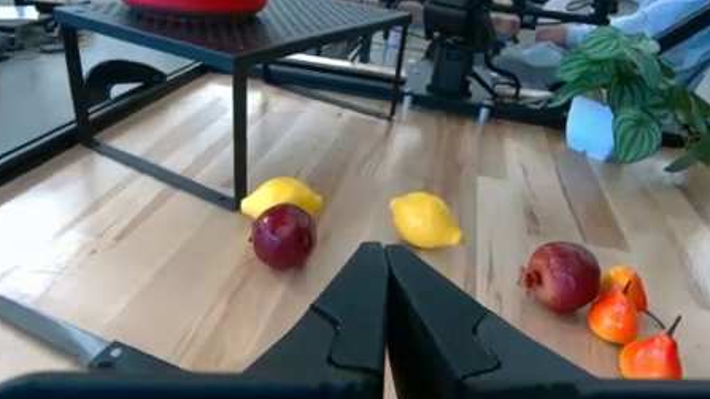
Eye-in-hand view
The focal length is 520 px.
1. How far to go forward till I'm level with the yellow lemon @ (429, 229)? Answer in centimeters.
Looking down the gripper's axis, the fingertips are behind the yellow lemon @ (429, 229) by 27.9 centimeters.
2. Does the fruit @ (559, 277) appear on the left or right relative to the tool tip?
To reach the fruit @ (559, 277), the hand has to go right.
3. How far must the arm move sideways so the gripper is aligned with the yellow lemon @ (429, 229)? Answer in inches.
Seen from the wrist camera, the yellow lemon @ (429, 229) is offset from the fingertips by 2.5 inches to the right.
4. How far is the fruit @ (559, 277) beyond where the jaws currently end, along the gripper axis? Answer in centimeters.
Moving straight along its axis, the tool tip reaches the level of the fruit @ (559, 277) after 21.6 centimeters.
